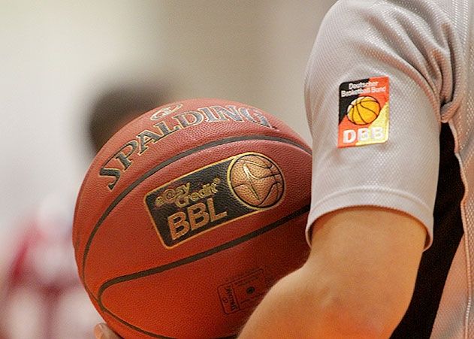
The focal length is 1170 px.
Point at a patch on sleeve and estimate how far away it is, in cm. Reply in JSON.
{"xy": [363, 112], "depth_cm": 115.2}
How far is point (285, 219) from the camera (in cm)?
135.3
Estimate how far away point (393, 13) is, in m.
1.173
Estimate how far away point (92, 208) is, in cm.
141.9
